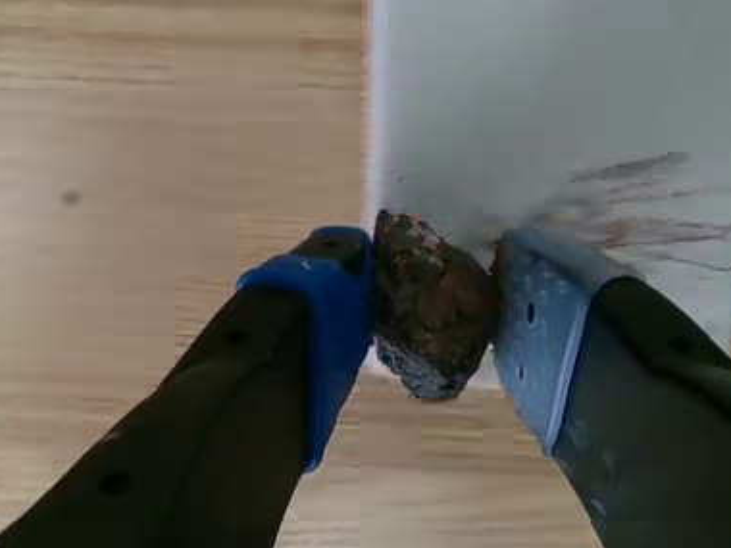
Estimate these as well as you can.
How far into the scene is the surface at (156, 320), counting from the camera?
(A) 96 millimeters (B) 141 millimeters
(B) 141 millimeters
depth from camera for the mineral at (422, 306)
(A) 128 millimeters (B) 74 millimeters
(A) 128 millimeters
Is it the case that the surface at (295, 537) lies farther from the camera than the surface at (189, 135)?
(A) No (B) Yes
(B) Yes
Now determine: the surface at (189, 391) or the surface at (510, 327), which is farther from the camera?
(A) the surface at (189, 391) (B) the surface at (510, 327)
(B) the surface at (510, 327)
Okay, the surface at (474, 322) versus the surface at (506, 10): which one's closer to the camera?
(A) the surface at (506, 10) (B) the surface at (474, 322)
(A) the surface at (506, 10)
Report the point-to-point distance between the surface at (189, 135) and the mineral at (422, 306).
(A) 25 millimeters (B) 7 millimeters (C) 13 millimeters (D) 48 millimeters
(D) 48 millimeters
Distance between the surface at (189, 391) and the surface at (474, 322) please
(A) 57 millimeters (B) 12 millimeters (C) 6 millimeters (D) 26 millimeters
(A) 57 millimeters
